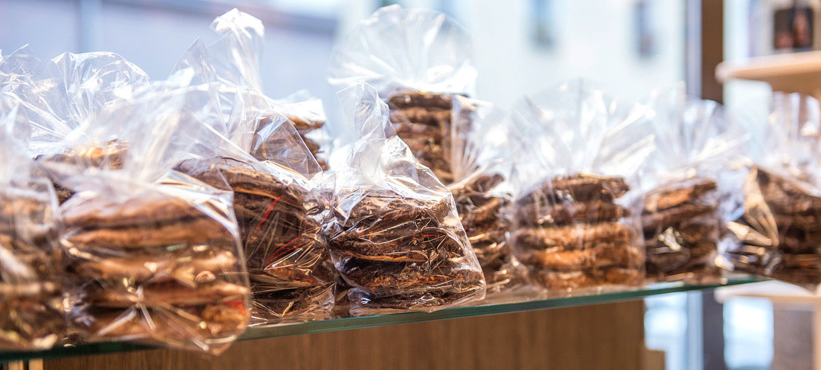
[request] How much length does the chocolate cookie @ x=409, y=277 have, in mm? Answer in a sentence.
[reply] Based on the photo, the length of the chocolate cookie @ x=409, y=277 is estimated at 95 millimeters.
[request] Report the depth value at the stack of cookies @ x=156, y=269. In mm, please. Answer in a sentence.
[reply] The depth of the stack of cookies @ x=156, y=269 is 475 millimeters.
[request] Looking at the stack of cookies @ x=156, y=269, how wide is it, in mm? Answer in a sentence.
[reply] To fit around the stack of cookies @ x=156, y=269, the fingers should spread 96 millimeters.
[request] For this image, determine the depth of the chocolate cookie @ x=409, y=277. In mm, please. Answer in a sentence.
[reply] The camera sees the chocolate cookie @ x=409, y=277 at a depth of 580 millimeters.
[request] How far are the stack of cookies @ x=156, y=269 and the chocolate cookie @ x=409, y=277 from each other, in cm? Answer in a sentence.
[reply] A straight line from the stack of cookies @ x=156, y=269 to the chocolate cookie @ x=409, y=277 would be 17.6 centimeters long.
